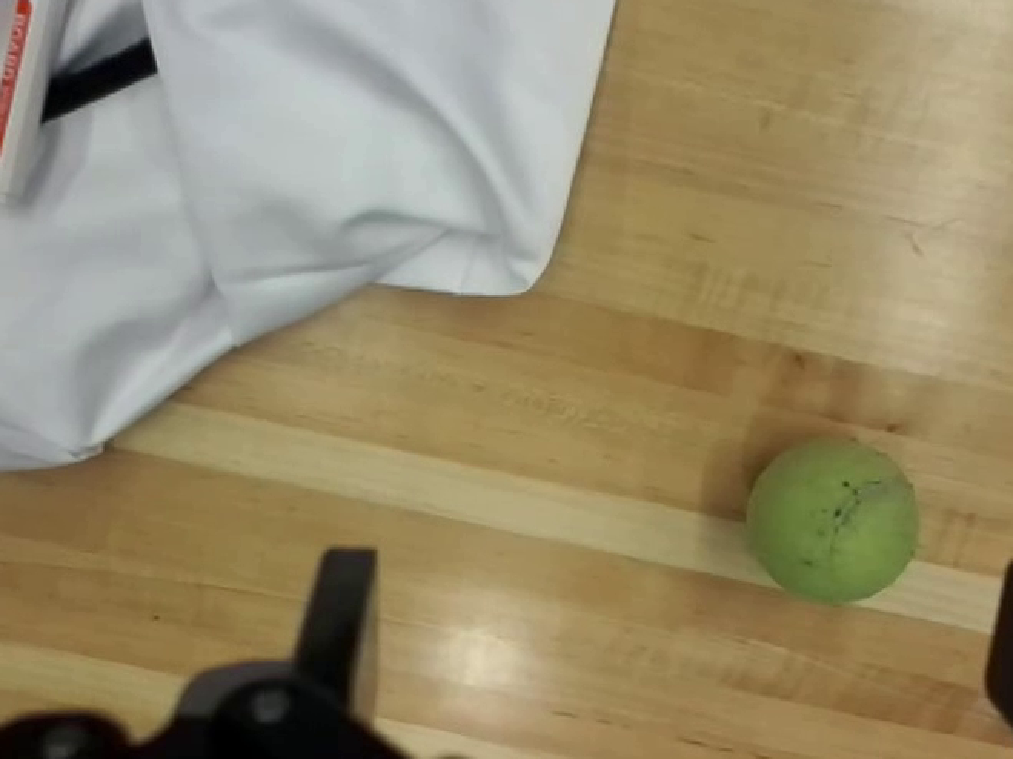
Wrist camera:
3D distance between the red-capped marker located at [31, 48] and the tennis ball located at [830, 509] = 33.4 centimetres
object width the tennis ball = 6.4 centimetres
